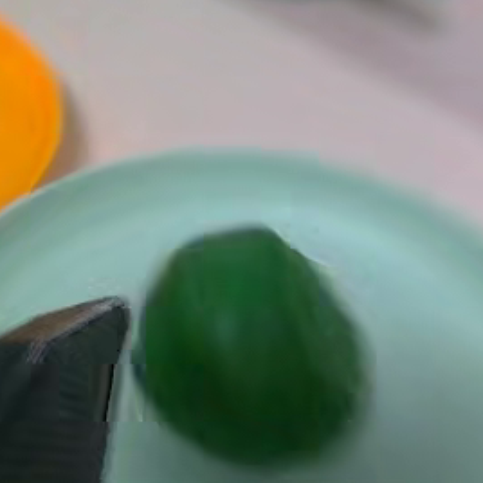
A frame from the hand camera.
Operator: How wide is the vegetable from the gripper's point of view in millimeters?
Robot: About 58 millimeters.
